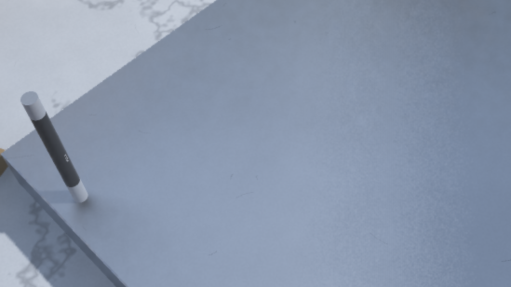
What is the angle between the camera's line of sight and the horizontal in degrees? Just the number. 55
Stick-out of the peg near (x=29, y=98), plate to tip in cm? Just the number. 5
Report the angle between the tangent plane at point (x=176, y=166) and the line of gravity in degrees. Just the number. 90
